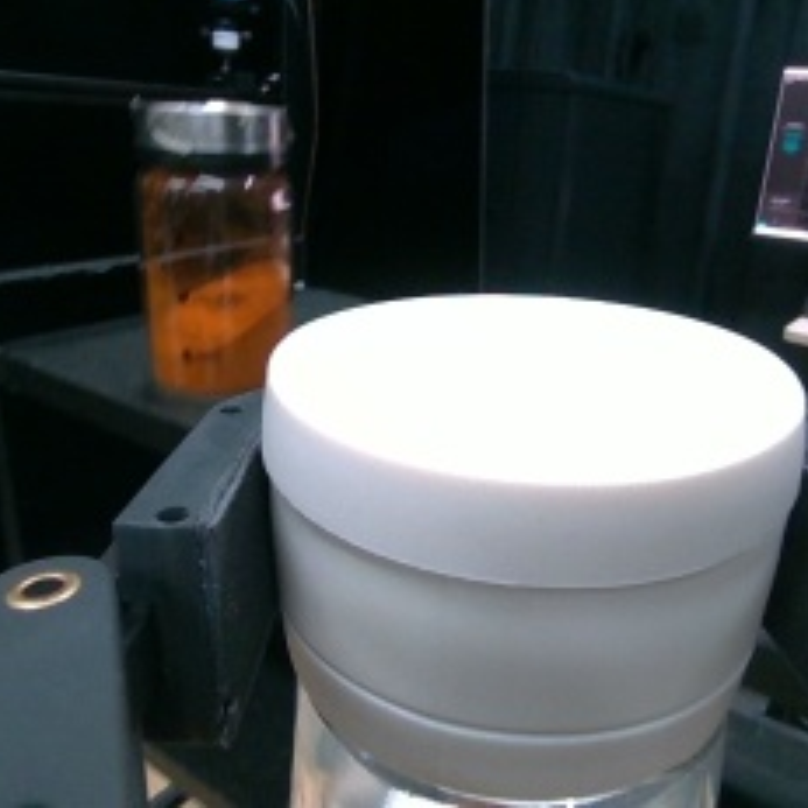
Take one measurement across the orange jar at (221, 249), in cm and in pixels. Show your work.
Physical size ≈ 5.4 cm
Edges: (142, 251), (289, 248)
Apparent size = √((289 - 142)² + (251 - 248)²) = 147 px
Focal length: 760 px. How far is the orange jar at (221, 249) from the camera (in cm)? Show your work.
Depth = focal length · physical size / apparent size = 760 · 5.4 / 147 = 27.9 cm
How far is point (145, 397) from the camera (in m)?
0.298
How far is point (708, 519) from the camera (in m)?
0.063
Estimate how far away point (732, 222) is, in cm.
214.1
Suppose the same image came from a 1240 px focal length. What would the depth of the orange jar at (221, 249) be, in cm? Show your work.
Depth = focal length · physical size / apparent size = 1240 · 5.4 / 147 = 45.6 cm
